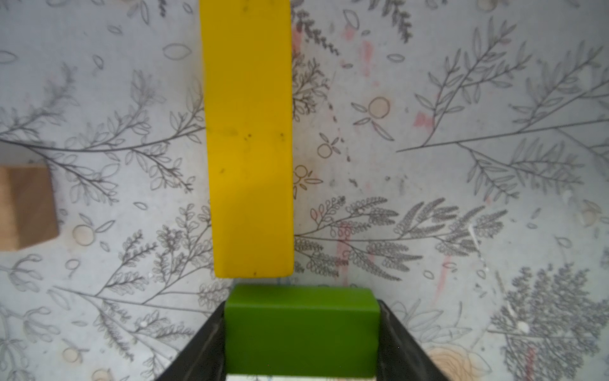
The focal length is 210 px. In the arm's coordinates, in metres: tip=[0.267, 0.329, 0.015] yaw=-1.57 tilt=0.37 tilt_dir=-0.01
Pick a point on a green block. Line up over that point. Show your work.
Green block: at (297, 331)
Spot straight below the gripper: (302, 312)
Gap right in the image ≈ -0.002 m
Gap up in the image ≈ 0.003 m
Image right, in the arm's axes = (cos(yaw), sin(yaw)) = (cos(-1.57), sin(-1.57)) = (0.001, -1.000)
Image up, in the arm's axes = (-sin(yaw), cos(yaw)) = (1.000, 0.001)
Move = gap right · image right + gap up · image up = -0.002 · (0.001, -1.000) + 0.003 · (1.000, 0.001) = (0.003, 0.002) m
Goal = tip + move = (0.267, 0.329) + (0.003, 0.002) = (0.270, 0.331) m
Distance to move = √(0.003² + 0.002²) = 0.004 m
Lined up before moving (within 0.02 m)? 0.004 < 0.02, so yes
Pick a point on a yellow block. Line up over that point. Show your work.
Yellow block: at (244, 28)
Spot straight below the gripper: (302, 312)
Gap right in the image ≈ -0.020 m
Gap up in the image ≈ 0.102 m
Image right, in the arm's axes = (cos(yaw), sin(yaw)) = (cos(-1.57), sin(-1.57)) = (0.001, -1.000)
Image up, in the arm's axes = (-sin(yaw), cos(yaw)) = (1.000, 0.001)
Move = gap right · image right + gap up · image up = -0.020 · (0.001, -1.000) + 0.102 · (1.000, 0.001) = (0.102, 0.020) m
Goal = tip + move = (0.267, 0.329) + (0.102, 0.020) = (0.369, 0.349) m
Distance to move = √(0.102² + 0.020²) = 0.104 m
Lined up before moving (within 0.02 m)? 0.104 ≥ 0.02, so no
